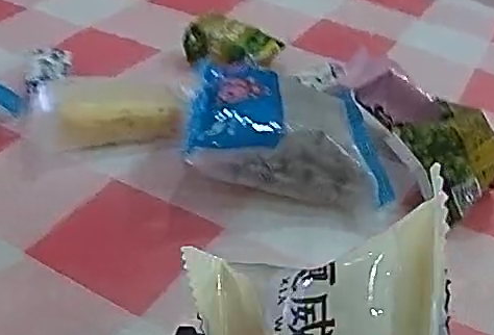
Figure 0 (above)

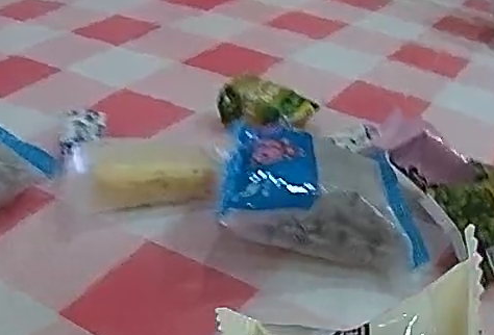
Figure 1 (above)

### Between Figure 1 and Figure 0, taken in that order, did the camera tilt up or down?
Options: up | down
down

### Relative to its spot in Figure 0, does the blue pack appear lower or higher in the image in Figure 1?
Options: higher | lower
lower

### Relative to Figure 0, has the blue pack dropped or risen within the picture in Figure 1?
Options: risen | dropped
dropped

